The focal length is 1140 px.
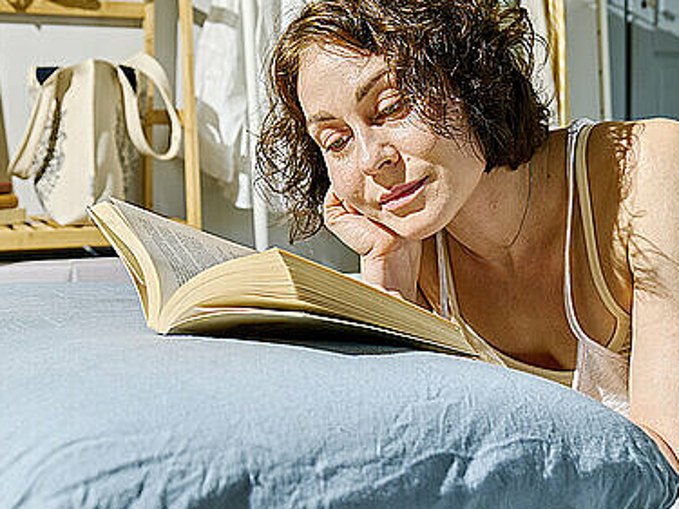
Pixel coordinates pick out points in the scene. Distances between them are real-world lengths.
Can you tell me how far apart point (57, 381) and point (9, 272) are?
5.35 ft

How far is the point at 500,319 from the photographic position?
117cm

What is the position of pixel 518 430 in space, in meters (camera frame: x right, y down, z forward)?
(0.10, 0.09, 0.61)

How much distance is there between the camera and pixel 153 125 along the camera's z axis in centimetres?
276

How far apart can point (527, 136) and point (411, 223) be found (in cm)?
16

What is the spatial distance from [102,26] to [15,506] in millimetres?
2432

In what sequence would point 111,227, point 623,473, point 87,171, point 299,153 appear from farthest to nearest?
point 87,171
point 299,153
point 111,227
point 623,473

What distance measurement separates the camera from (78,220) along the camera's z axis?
95.3 inches

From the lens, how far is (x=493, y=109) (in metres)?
0.94

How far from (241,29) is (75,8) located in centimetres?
39

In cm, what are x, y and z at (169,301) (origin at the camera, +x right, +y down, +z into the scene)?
(-11, 3, 77)

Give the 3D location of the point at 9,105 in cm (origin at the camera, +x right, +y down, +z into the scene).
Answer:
(-78, -35, 272)

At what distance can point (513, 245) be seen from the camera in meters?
1.12

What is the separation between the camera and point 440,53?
0.90m

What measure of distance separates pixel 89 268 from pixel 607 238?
140 cm

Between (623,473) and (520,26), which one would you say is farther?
(520,26)

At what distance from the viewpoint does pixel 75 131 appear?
7.92 ft

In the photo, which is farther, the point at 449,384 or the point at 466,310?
the point at 466,310

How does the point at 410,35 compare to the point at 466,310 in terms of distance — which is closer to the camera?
the point at 410,35

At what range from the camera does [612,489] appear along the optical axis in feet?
2.02

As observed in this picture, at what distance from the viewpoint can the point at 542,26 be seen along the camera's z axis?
112 inches

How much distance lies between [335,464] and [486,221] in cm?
56

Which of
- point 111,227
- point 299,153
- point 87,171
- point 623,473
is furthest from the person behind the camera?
point 87,171
